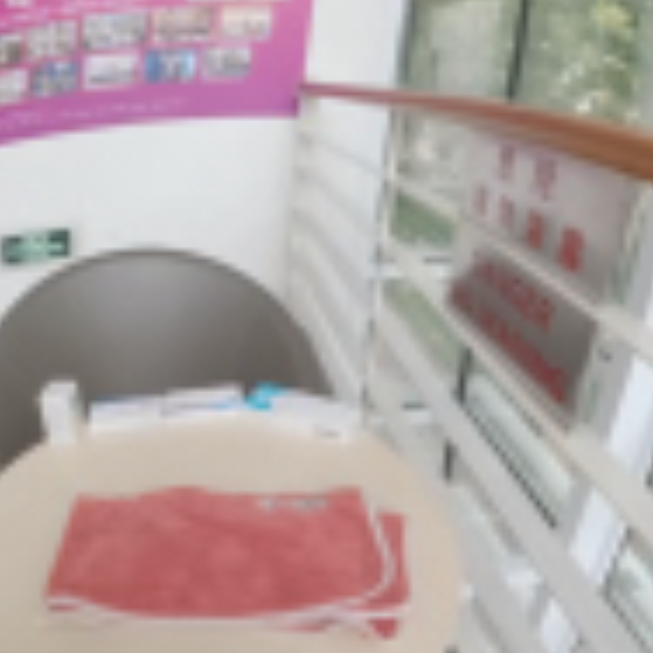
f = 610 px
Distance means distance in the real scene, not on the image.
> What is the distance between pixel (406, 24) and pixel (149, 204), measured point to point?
1.33m
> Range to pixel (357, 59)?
2.40m
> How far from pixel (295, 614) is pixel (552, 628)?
1.41m
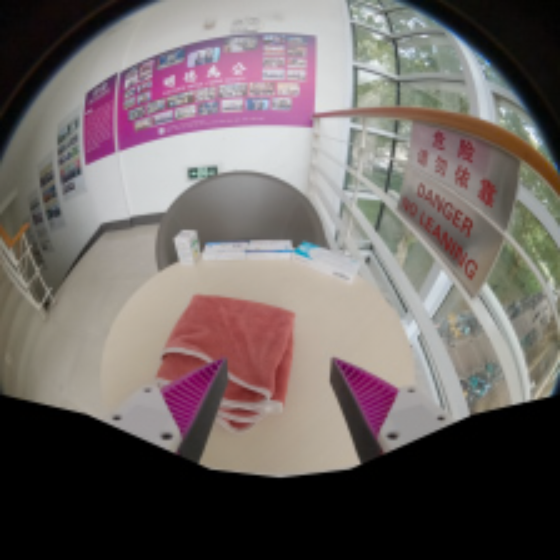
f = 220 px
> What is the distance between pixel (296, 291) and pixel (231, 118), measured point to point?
2.06m
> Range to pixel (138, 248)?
1.92m
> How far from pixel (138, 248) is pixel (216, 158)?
1.23m
